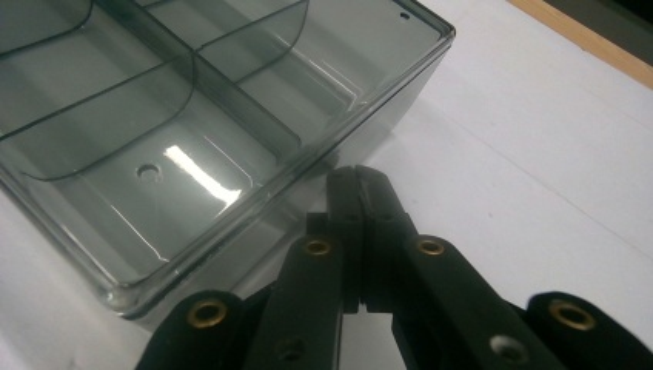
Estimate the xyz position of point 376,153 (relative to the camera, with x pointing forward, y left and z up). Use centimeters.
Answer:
(14.0, -2.1, 1.3)

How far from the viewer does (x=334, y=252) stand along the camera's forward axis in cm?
7.0

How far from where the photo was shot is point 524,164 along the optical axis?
6.32 inches

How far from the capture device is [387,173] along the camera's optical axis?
137 millimetres

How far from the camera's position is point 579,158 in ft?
0.570

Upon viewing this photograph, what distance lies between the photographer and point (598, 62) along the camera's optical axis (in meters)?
0.233

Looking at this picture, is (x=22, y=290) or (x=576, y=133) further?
(x=576, y=133)

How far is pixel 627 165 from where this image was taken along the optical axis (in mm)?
180

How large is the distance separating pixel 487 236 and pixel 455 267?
7.9cm

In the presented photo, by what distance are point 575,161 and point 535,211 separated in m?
0.051

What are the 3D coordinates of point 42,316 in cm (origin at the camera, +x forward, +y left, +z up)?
(8.6, 7.3, -3.4)

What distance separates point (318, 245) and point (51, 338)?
7.3cm

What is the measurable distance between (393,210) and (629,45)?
5.371ft

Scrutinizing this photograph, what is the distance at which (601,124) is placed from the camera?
0.640 ft

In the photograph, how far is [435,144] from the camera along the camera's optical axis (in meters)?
0.153

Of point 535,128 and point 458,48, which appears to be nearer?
point 535,128

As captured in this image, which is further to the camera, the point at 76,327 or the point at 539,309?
the point at 76,327

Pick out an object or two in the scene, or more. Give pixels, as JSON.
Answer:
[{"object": "box", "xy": [233, 176]}]
